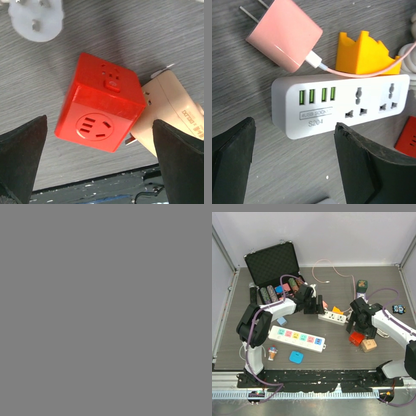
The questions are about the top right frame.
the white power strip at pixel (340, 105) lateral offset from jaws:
4cm right
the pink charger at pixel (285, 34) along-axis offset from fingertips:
4cm
